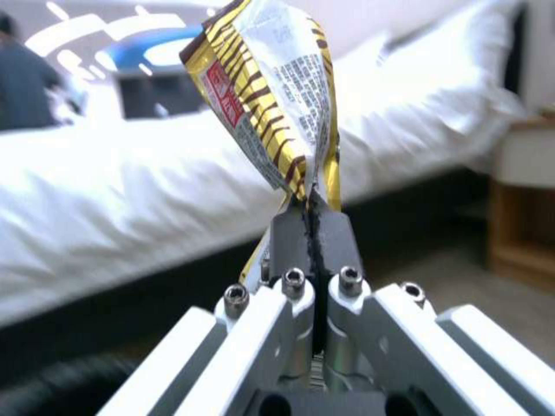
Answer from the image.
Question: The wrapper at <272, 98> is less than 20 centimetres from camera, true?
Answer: Yes

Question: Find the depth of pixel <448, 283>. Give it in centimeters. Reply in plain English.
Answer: 106.5 centimetres, roughly.

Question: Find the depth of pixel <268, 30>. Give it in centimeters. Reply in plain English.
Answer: Close to 13.7 centimetres.

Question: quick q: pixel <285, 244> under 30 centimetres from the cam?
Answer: Yes

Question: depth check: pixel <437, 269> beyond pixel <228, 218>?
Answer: Yes

